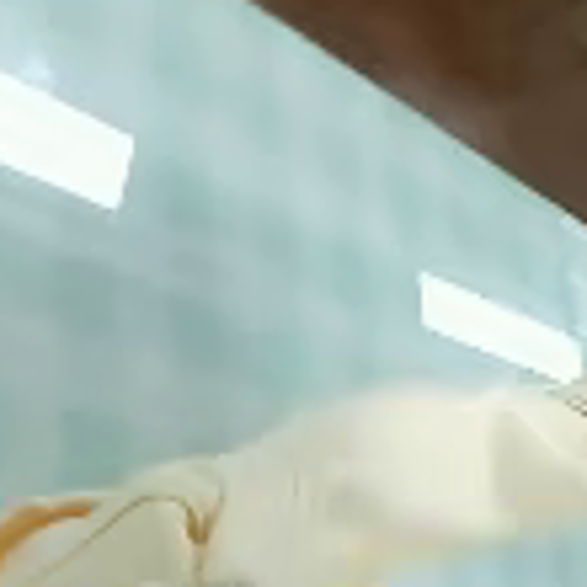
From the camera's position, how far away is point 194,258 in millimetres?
678

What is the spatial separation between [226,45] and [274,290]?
0.152m

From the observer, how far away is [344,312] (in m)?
0.782

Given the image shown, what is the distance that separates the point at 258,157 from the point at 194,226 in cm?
8.9

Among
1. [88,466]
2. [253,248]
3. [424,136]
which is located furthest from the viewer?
[424,136]

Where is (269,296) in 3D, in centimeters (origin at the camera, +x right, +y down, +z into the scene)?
(-1.4, 0.2, 72.3)

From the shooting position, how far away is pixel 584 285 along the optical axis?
3.634ft

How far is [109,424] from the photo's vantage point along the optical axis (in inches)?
23.05

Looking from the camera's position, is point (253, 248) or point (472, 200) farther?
point (472, 200)

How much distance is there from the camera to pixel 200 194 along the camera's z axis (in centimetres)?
70.2

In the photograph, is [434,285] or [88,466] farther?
[434,285]

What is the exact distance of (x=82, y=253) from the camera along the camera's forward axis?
23.99 inches

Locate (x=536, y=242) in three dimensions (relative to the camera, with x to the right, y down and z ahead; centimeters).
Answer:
(19.5, -4.0, 105.4)

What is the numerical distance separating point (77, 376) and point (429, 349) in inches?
13.04

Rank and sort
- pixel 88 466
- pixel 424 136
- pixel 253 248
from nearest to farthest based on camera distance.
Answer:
pixel 88 466 < pixel 253 248 < pixel 424 136

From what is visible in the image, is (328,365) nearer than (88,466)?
No

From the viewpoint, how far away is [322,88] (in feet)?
2.788

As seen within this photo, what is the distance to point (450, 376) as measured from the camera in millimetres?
866

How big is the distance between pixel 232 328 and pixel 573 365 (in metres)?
0.437

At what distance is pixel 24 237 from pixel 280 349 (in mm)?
185

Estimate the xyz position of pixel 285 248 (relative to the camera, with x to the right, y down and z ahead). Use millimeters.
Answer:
(-5, -26, 752)

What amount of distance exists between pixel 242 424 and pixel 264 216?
0.138 metres

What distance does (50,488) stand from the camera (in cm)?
54.3
